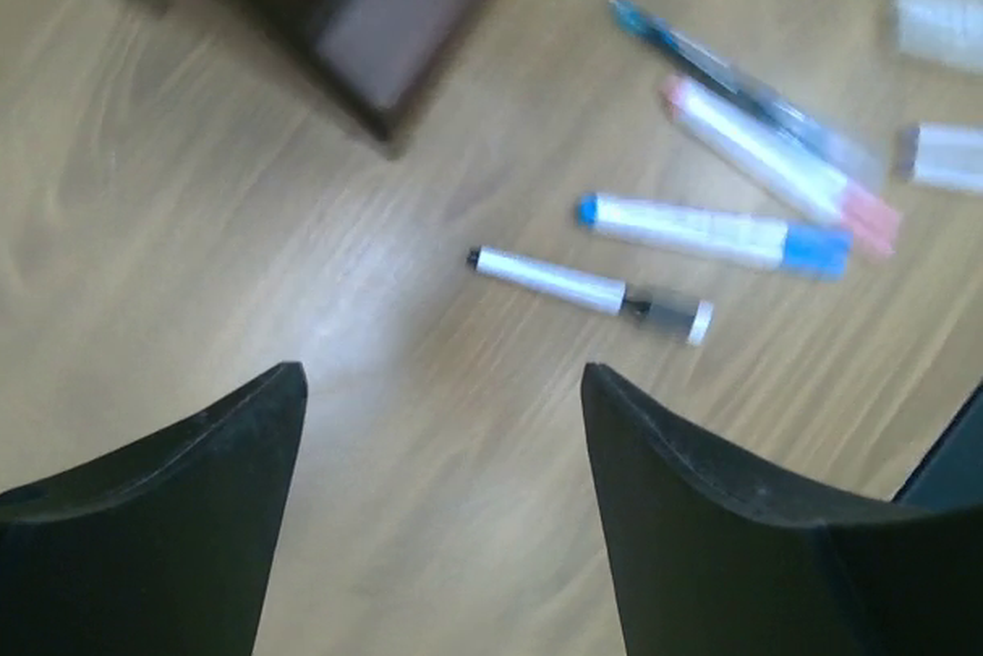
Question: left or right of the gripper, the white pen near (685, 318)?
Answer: Right.

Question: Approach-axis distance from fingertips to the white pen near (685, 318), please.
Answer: 9.5 centimeters.

